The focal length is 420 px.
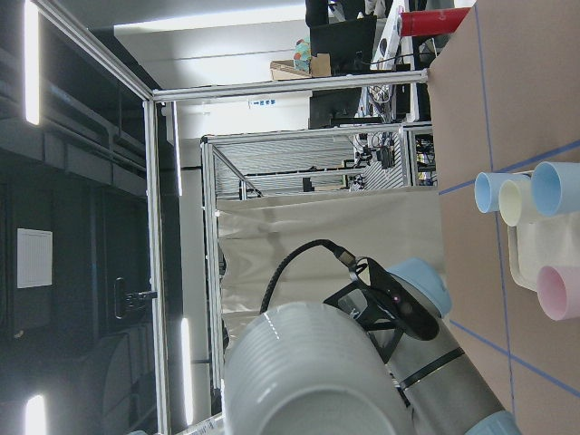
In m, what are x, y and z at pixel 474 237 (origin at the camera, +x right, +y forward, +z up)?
(0.467, 1.068, -0.055)

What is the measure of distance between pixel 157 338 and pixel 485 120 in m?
1.124

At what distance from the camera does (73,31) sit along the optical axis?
35.75 inches

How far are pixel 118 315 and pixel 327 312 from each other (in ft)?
3.716

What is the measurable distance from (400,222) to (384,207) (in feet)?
0.311

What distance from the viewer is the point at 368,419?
232 mm

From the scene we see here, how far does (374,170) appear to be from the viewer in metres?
2.603

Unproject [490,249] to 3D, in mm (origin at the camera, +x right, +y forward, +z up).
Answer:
(464, 974, -78)

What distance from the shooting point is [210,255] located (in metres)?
1.930

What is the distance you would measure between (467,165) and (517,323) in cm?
41.5

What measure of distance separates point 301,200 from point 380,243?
40.7 centimetres

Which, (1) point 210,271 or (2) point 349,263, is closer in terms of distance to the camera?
(2) point 349,263

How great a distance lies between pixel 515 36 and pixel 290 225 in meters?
1.246

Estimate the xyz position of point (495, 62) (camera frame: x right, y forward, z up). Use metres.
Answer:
(0.432, 0.885, 0.326)

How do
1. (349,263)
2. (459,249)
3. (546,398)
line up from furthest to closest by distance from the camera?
(459,249) > (546,398) > (349,263)

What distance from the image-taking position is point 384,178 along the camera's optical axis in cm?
233.8

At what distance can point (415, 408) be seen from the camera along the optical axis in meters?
0.400

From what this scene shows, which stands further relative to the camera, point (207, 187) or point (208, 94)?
point (207, 187)

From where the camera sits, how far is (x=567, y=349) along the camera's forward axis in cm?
69.8

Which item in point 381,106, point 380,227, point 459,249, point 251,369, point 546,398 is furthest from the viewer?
point 381,106

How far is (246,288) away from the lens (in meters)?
1.917

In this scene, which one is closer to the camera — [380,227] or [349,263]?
[349,263]

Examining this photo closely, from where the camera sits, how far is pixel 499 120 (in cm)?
88.5
